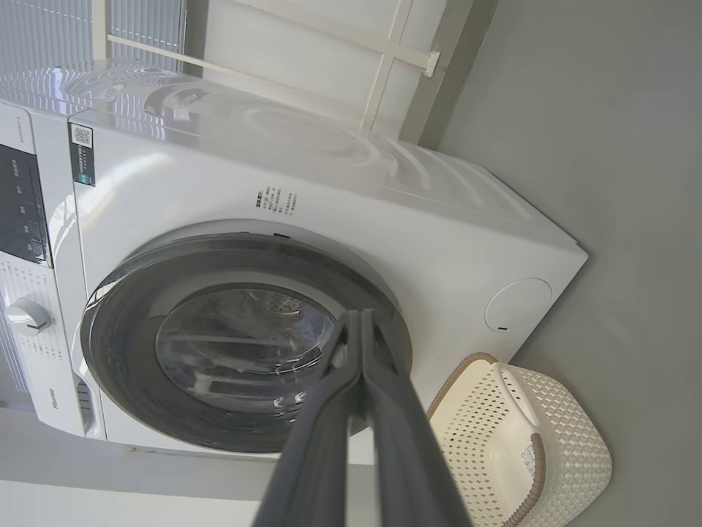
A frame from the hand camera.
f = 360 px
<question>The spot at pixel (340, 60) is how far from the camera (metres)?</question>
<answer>1.023 metres</answer>
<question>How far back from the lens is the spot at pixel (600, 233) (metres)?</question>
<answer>0.511 metres</answer>
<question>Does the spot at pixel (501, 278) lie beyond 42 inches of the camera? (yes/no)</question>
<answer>no</answer>
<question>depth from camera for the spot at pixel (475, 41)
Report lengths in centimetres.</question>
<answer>91.4 centimetres</answer>
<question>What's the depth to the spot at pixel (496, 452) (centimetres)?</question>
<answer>61.0 centimetres</answer>
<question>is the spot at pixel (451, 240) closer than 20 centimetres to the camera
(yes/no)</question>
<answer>no</answer>
